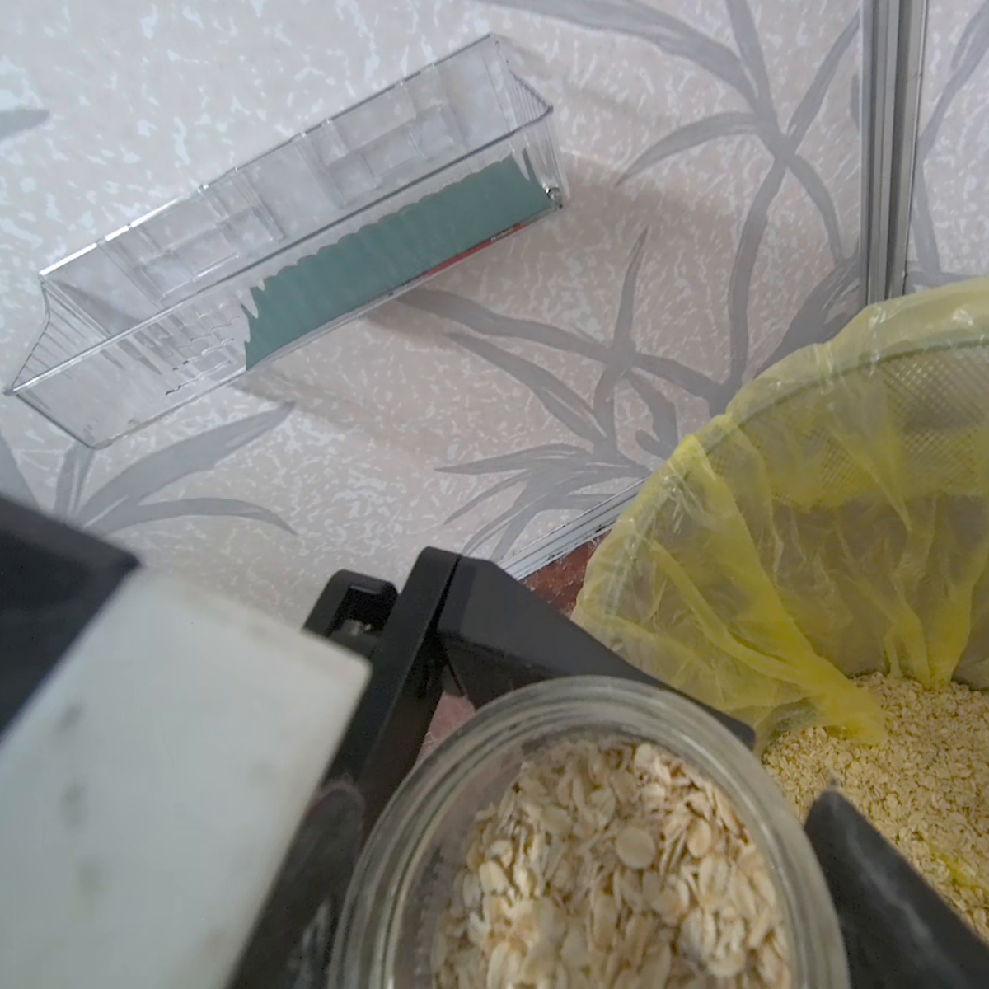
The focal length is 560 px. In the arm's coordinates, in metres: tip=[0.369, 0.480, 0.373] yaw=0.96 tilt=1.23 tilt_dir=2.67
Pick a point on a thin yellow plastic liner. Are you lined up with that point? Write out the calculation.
Thin yellow plastic liner: at (919, 530)
Going straight down, the gripper lands at: (580, 815)
Offset right in the picture ≈ 0.121 m
Offset up in the picture ≈ 0.157 m
Picture right, in the arm's axes = (cos(yaw), sin(yaw)) = (cos(0.96), sin(0.96)) = (0.574, 0.819)
Picture up, in the arm's axes = (-sin(yaw), cos(yaw)) = (-0.819, 0.574)
Move = offset right × picture right + offset up × picture up = 0.121 × (0.574, 0.819) + 0.157 × (-0.819, 0.574) = (-0.059, 0.189) m
Goal = tip + move = (0.369, 0.480) + (-0.059, 0.189) = (0.310, 0.669) m
Distance to move = √((-0.059)² + 0.189²) = 0.198 m
Lined up (within 0.02 m)? 0.198 ≥ 0.02, so no
